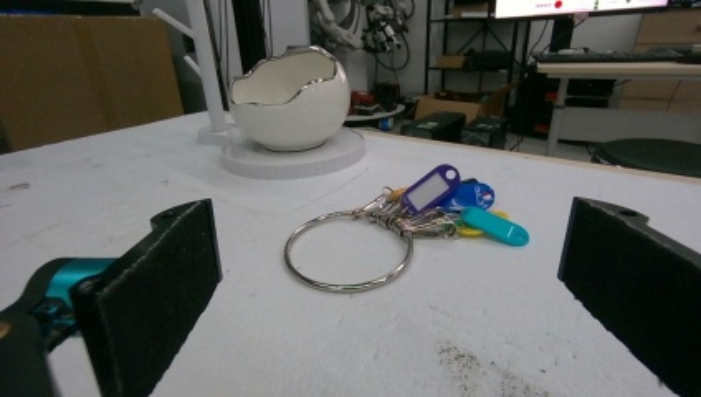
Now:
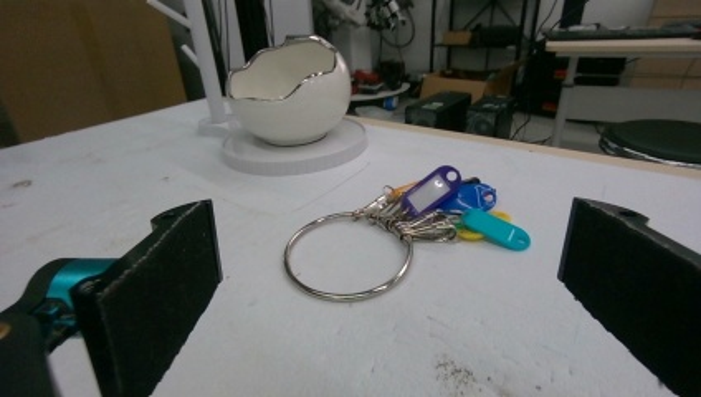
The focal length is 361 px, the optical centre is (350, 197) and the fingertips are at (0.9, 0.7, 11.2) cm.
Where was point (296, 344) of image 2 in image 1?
[298, 332]
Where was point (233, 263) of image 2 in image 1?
[233, 258]
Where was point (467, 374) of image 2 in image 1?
[470, 359]
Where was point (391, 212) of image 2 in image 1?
[390, 211]
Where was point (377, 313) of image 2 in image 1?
[379, 303]
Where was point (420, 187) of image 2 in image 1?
[419, 186]
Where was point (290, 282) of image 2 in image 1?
[290, 274]
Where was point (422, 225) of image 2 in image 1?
[422, 222]
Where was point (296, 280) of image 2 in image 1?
[297, 273]
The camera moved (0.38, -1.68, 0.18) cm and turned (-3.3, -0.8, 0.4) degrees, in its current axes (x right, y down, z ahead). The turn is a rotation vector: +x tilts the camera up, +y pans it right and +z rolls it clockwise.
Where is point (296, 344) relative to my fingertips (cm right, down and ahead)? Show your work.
Same point in image 1: (298, 332)
Lens distortion: small
Corrected for the turn = (298, 332) rotated by (3.3, 0.8, -0.4) degrees = (305, 309)
Disparity in y = 309 - 344 = -35 px
Pixels from centre = 309 - 197 = 112 px
Depth = (focal length × move down - pixels from centre × move ahead) / disparity = (361 × (-1.68) - 112 × 0.18) / (-35) = (-606.48 - 20.16) / (-35) = -626.64 / (-35) = 17.9 cm
Right of the camera = (x - centre x) × depth / focal length = (296 - 350) × 17.9 / 361 = -2.7 cm
Down from the camera = (y - centre y) × depth / focal length = (344 - 197) × 17.9 / 361 = 7.3 cm
From the fingertips = (right, down, depth) - fingertips = (-2.7, 7.3, 17.9) - (0.9, 0.7, 11.2) = (-3.6, 6.6, 6.7) cm
Would the fingertips close on that exact spot? no
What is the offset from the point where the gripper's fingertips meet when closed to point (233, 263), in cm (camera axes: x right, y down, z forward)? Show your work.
Same point in image 1: (233, 258)
Lens distortion: small
Corrected for the turn = (233, 258) rotated by (3.3, 0.8, -0.4) degrees = (240, 237)
Disparity in y = 237 - 263 = -26 px
Pixels from centre = 237 - 197 = 40 px
Depth = (focal length × move down - pixels from centre × move ahead) / disparity = (361 × (-1.68) - 40 × 0.18) / (-26) = (-606.48 - 7.2) / (-26) = -613.68 / (-26) = 23.6 cm
Right of the camera = (x - centre x) × depth / focal length = (233 - 350) × 23.6 / 361 = -7.6 cm
Down from the camera = (y - centre y) × depth / focal length = (263 - 197) × 23.6 / 361 = 4.3 cm
From the fingertips = (right, down, depth) - fingertips = (-7.6, 4.3, 23.6) - (0.9, 0.7, 11.2) = (-8.5, 3.6, 12.4) cm
Would the fingertips close on that exact spot? no
